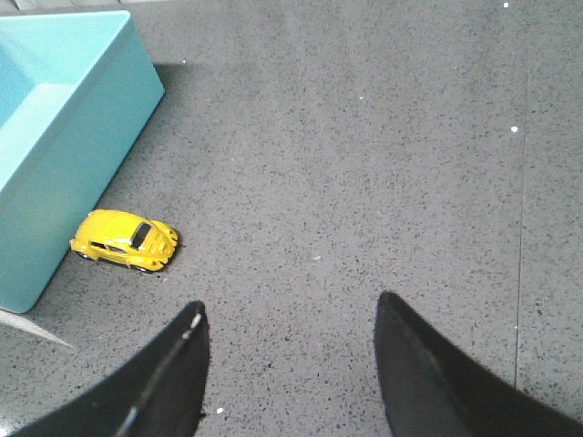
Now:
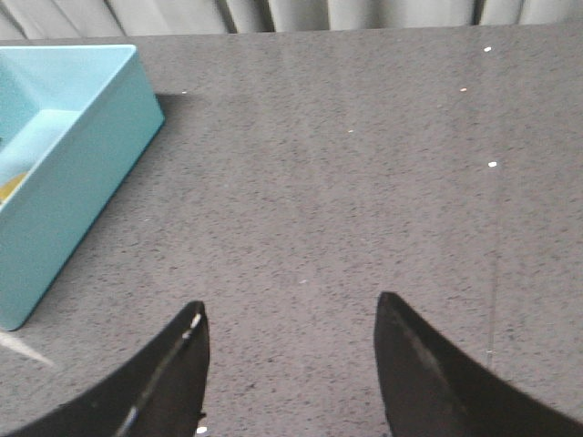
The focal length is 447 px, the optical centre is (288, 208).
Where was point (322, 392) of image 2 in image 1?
[342, 371]
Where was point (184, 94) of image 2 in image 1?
[184, 63]
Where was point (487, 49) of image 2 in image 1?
[506, 5]
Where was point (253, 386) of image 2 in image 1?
[270, 365]
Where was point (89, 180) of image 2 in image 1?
[91, 158]
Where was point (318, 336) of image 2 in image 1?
[335, 314]
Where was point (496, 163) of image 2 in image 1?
[518, 128]
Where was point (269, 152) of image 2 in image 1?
[276, 123]
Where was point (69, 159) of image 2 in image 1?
[68, 136]
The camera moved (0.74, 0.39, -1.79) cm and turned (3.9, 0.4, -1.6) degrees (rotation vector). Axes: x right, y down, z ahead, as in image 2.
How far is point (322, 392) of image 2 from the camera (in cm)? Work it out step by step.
Same point in image 1: (342, 371)
Lens distortion: small
Corrected for the turn = (342, 371) rotated by (-3.9, -0.4, 1.6) degrees = (335, 408)
Parallax in y = 408 - 392 = 16 px
Pixels from centre = 408 - 208 = 200 px
Depth = (focal length * move down - pixels from centre * move ahead) / parallax = (447 * 0.39 - 200 * (-1.79)) / 16 = (174.33 - (-358)) / 16 = 532.33 / 16 = 33.3 cm
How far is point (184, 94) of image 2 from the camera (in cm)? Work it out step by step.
Same point in image 1: (184, 63)
Lens distortion: small
Corrected for the turn = (184, 63) rotated by (-3.9, -0.4, 1.6) degrees = (186, 93)
Parallax in x = 186 - 184 = 2 px, too small to triangulate
Estimated depth ~ 61.3 cm
